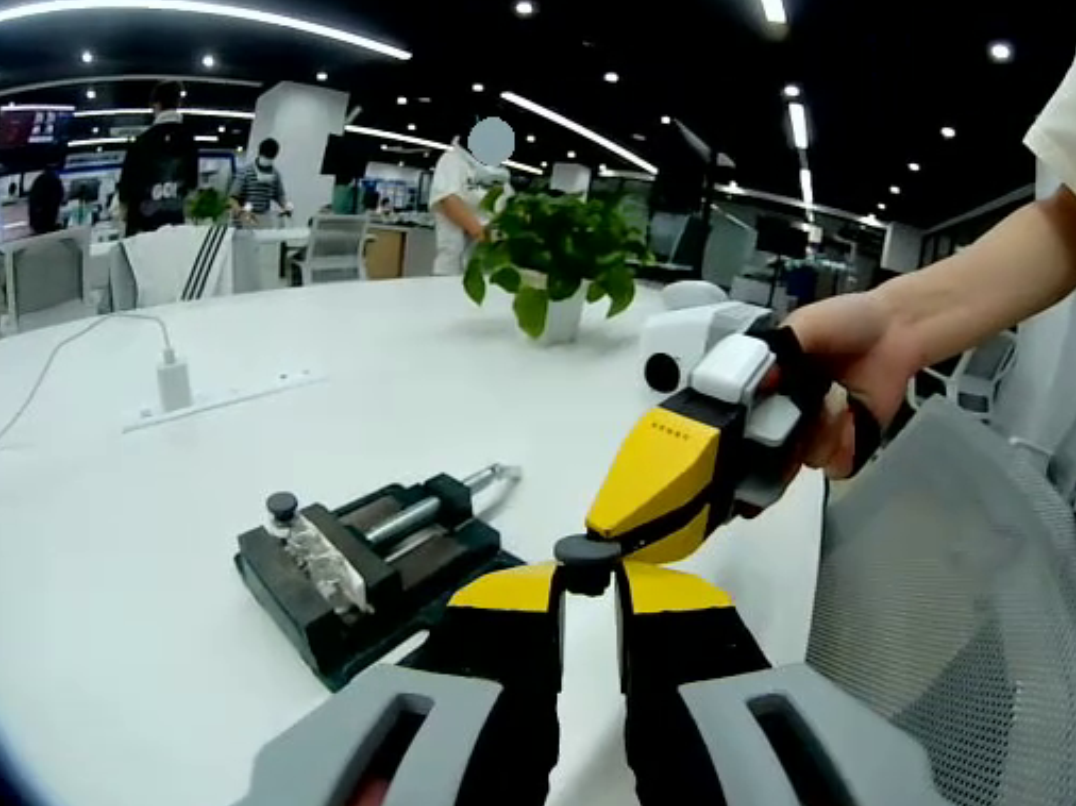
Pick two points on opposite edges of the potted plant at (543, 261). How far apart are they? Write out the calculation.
Real size ≈ 29.2 cm
Edge pixels: (479, 244), (635, 286)
Size in pixels = √((635 - 479)² + (286 - 244)²) = 162 px
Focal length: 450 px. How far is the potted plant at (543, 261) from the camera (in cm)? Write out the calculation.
Depth = focal length · real size / size in pixels = 450 · 29.2 / 162 = 81.1 cm
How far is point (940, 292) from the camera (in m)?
0.190
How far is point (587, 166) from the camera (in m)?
5.625
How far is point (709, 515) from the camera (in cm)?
15.4
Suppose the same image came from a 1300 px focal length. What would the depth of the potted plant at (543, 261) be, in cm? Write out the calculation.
Depth = focal length · real size / size in pixels = 1300 · 29.2 / 162 = 234.3 cm
